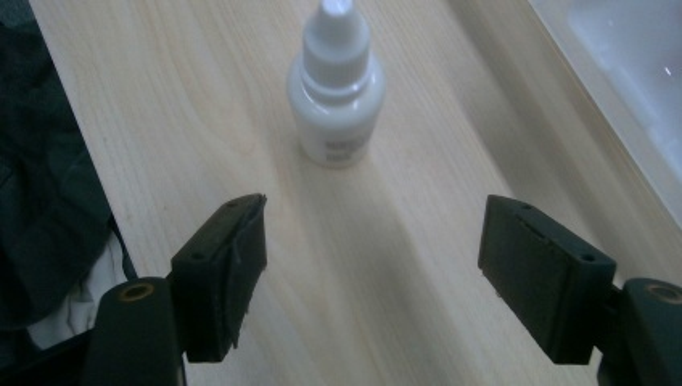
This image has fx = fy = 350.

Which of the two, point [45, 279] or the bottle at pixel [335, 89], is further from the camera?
Point [45, 279]
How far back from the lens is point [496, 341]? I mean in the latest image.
Approximately 14.2cm
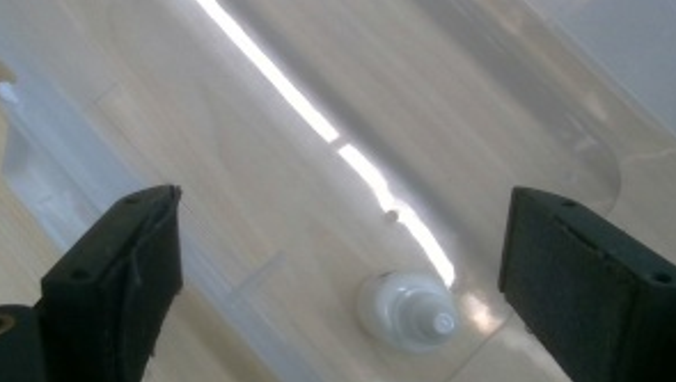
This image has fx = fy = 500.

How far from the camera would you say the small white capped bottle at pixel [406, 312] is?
Approximately 16.9cm
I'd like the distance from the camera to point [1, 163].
Approximately 22.4cm
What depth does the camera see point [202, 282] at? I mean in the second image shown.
Approximately 22.9cm
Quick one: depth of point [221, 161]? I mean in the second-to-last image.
Approximately 15.0cm
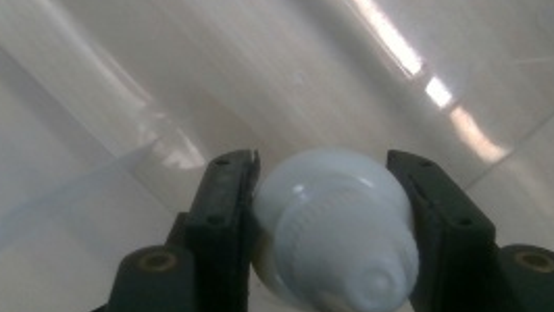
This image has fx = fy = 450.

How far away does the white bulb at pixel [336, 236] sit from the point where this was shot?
Approximately 7.3cm
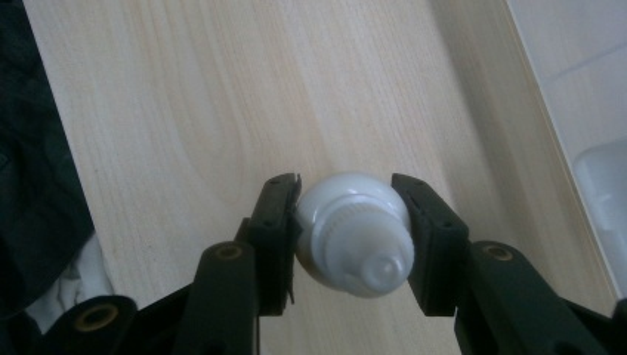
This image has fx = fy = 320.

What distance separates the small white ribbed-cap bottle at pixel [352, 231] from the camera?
Approximately 7.4cm
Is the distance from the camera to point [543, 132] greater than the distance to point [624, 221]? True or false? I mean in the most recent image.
True
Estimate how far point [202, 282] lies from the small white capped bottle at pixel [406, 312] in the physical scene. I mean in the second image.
Approximately 10.5cm
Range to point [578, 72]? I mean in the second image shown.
Approximately 26.9cm
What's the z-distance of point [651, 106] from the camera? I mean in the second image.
Approximately 27.2cm
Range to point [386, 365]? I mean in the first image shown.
Approximately 13.9cm
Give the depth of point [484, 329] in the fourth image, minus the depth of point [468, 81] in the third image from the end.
-19.8cm
